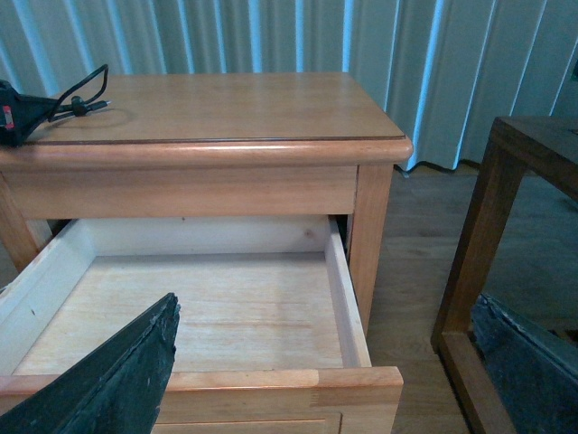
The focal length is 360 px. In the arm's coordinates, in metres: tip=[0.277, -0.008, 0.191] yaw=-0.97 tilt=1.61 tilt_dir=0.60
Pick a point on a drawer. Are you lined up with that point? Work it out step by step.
Drawer: at (226, 308)
Spot straight below the gripper: below the image
Gap right in the image: about -0.094 m
Gap up in the image: about 0.258 m
Image right, in the arm's axes = (cos(yaw), sin(yaw)) = (cos(-0.97), sin(-0.97)) = (0.565, -0.825)
Image up, in the arm's axes = (-sin(yaw), cos(yaw)) = (0.825, 0.565)
Move = gap right * image right + gap up * image up = -0.094 * (0.565, -0.825) + 0.258 * (0.825, 0.565) = (0.160, 0.223) m
New position = tip + move = (0.277, -0.008) + (0.160, 0.223) = (0.437, 0.215) m
Distance to move = sqrt(0.160^2 + 0.223^2) = 0.274 m
Lined up (within 0.02 m)? 0.274 >= 0.02, so no
